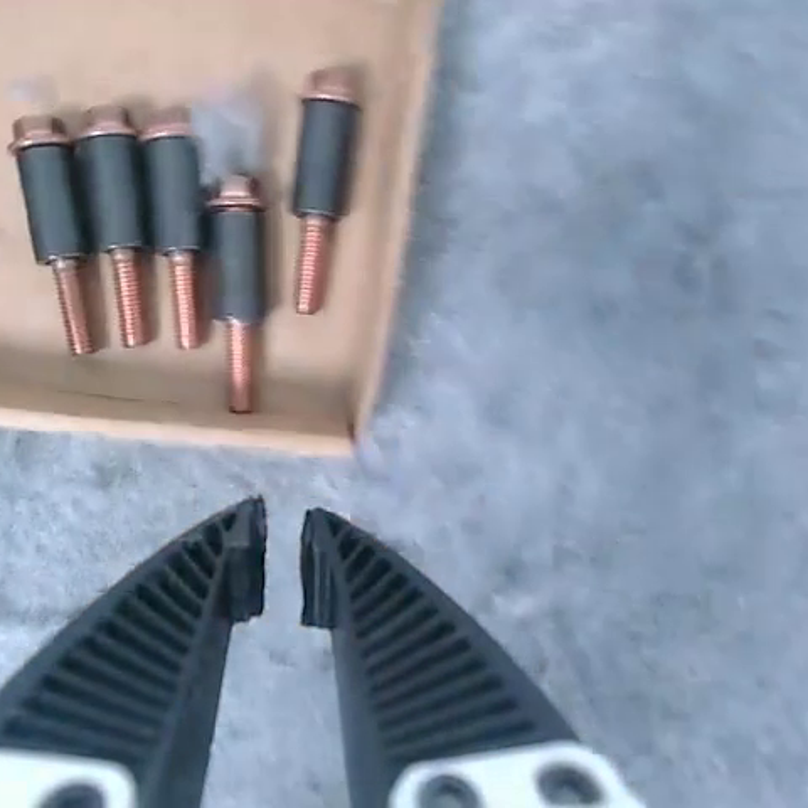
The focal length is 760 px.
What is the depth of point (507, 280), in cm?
26.5
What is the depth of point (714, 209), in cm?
26.6
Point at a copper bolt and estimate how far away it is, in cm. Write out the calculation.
Position in the image: (66, 268)
Opposite edges: (64, 260), (83, 354)
Size in the image = √((83 − 64)² + (354 − 260)²) = 96 px
Actual size ≈ 3.2 cm
Distance from the camera = focal length × actual size / size in the image = 760 × 3.2 / 96 = 25.3 cm
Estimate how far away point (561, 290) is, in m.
0.266
